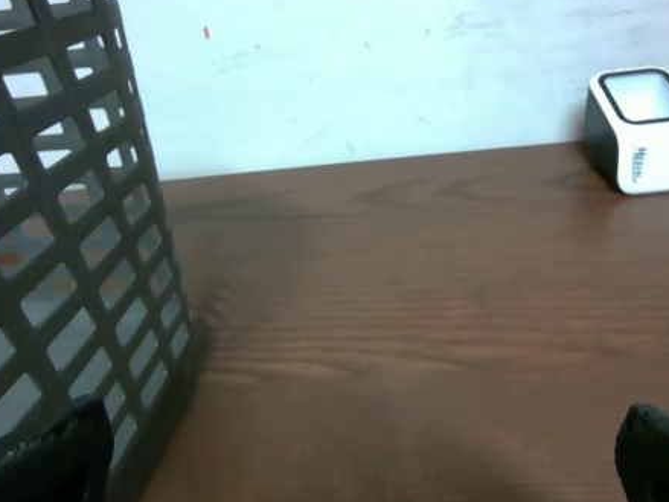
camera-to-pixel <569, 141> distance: 57.8 cm
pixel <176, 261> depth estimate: 29.9 cm
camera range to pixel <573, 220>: 43.6 cm
